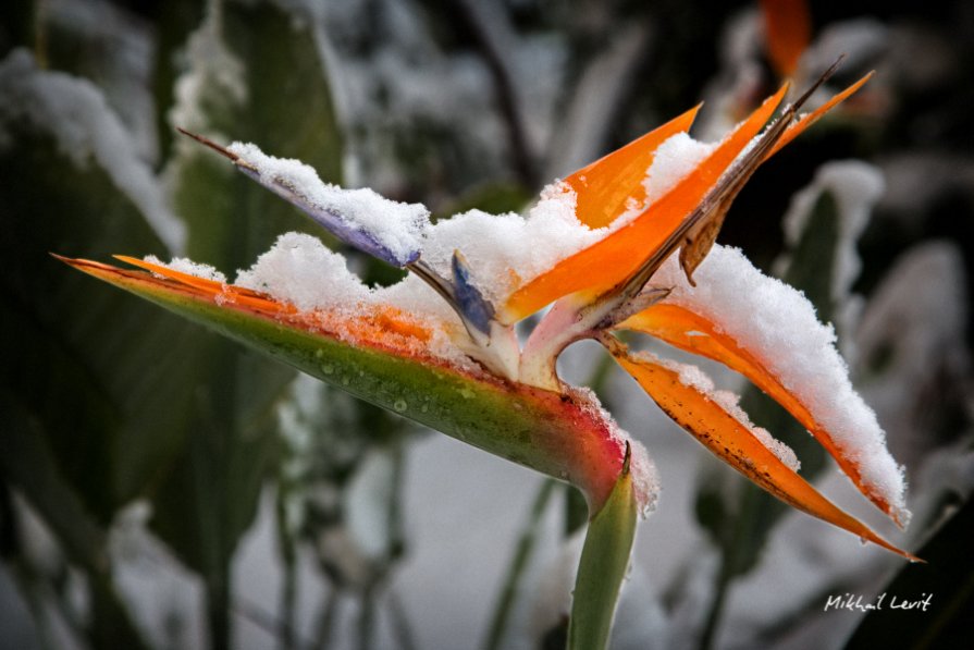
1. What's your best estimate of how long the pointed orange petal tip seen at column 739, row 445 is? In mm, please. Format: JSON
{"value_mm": 107}
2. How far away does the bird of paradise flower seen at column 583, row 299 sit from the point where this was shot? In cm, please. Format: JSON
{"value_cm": 29}
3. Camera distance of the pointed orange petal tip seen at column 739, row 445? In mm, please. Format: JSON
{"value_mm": 275}
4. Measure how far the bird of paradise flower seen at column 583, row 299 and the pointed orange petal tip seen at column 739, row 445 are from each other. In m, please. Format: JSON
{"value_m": 0.06}
